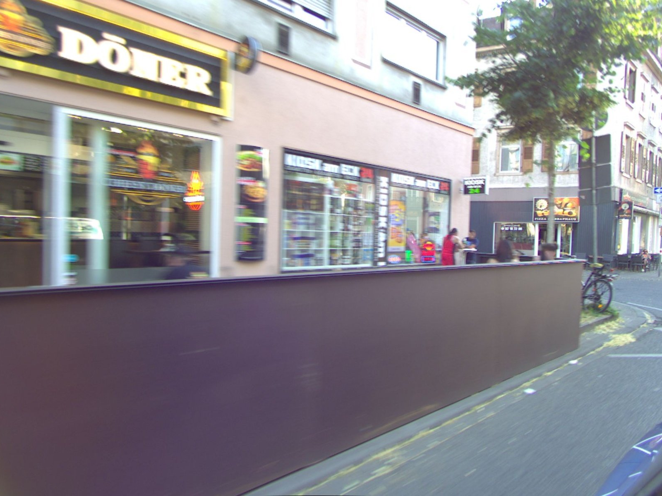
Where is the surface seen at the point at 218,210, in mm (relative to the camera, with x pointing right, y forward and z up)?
(-1904, 6859, 606)

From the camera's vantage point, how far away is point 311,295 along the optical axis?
8286 mm

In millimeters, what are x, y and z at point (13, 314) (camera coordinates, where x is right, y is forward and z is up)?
(-4053, 5104, -819)

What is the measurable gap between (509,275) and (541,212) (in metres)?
20.9

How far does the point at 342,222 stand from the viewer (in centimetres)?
885

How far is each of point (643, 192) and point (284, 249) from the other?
25155mm

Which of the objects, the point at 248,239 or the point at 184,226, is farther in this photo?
the point at 184,226

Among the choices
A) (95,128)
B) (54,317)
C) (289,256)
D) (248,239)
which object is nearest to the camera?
(54,317)

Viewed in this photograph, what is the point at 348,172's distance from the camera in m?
8.82

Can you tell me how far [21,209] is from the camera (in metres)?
7.42

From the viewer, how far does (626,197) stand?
22102mm

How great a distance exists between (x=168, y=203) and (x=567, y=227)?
22.0m

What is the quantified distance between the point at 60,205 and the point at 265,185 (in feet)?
10.5

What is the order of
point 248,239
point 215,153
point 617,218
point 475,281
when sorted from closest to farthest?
point 475,281
point 215,153
point 248,239
point 617,218

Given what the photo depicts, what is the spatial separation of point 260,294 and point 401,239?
4.24 m

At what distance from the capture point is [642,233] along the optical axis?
25897 millimetres

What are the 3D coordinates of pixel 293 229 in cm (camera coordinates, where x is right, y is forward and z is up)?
(-74, 817, 35)

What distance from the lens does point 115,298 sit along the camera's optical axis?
3.35 metres

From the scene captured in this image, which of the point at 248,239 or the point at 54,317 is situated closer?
the point at 54,317

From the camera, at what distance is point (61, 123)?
529cm

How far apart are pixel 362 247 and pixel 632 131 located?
70.9 ft

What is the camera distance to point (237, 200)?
23.1 feet

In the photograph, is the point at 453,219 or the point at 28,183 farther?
the point at 453,219
